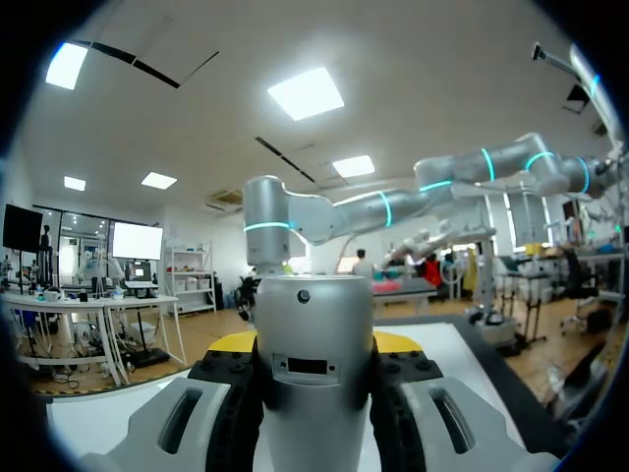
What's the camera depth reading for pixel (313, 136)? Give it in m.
2.47
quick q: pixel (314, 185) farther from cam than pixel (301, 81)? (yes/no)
Yes
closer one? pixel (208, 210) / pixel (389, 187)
pixel (389, 187)
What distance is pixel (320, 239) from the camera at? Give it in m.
0.52
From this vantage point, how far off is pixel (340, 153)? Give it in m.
2.95
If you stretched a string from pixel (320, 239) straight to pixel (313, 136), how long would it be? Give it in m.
2.40
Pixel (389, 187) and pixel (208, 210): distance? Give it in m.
4.43
